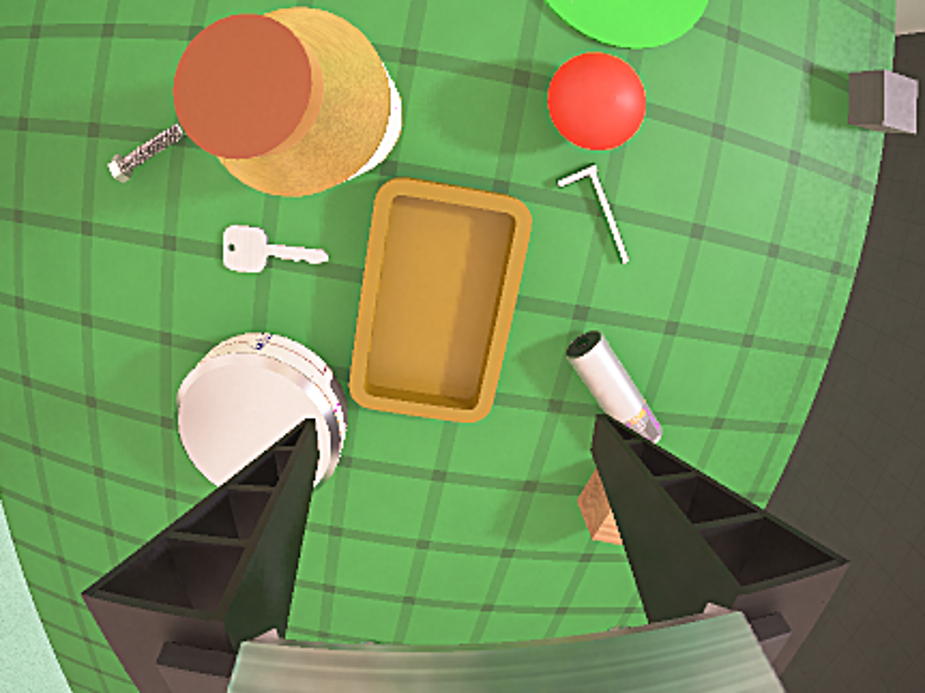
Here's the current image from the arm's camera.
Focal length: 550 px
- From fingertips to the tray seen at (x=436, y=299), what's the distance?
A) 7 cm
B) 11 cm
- B) 11 cm
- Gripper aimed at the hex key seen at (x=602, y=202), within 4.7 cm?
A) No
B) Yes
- A) No
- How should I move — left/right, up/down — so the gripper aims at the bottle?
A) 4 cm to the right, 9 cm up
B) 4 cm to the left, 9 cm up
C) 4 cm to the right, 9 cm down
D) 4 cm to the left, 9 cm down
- B) 4 cm to the left, 9 cm up
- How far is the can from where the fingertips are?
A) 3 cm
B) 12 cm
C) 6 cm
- B) 12 cm
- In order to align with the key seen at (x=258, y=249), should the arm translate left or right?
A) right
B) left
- B) left
